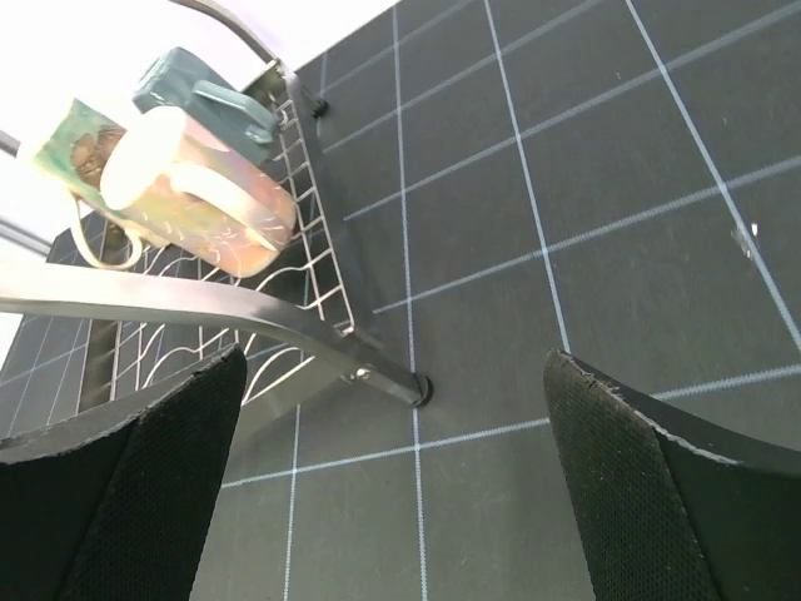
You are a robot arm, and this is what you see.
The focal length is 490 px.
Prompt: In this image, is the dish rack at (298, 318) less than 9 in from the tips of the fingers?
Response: Yes.

